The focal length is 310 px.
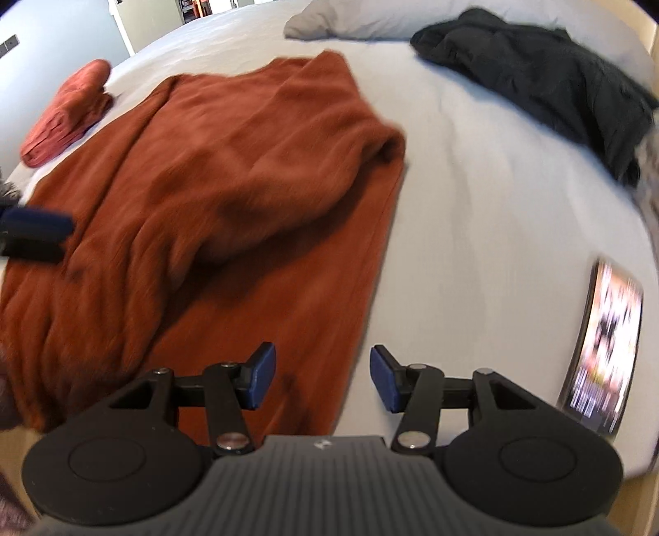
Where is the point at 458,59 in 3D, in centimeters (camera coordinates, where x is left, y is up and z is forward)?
(-19.7, 33.0, 35.1)

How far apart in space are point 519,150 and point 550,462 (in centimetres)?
36.5

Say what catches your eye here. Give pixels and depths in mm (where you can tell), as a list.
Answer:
- rust-coloured fleece garment (231, 186): 184 mm
- crumpled black garment (548, 74): 254 mm
- phone (606, 346)

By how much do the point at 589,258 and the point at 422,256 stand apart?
6.99 inches

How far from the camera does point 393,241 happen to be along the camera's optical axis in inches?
9.55

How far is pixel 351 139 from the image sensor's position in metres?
0.248

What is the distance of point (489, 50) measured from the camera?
30.2cm

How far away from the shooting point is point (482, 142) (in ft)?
0.989

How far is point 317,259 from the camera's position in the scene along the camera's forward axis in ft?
0.712

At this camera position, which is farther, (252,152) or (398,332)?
(252,152)

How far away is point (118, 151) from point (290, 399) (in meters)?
0.381

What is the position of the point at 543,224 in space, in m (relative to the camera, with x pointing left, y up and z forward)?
(-0.204, 0.050, 0.238)

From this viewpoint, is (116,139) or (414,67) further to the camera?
(414,67)

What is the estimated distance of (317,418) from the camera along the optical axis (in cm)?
16.9

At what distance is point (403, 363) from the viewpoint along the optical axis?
19.5cm

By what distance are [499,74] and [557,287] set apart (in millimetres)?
315

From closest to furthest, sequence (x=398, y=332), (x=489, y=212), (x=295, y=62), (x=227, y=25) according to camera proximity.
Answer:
(x=398, y=332) → (x=489, y=212) → (x=295, y=62) → (x=227, y=25)

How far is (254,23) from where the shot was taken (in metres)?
0.720
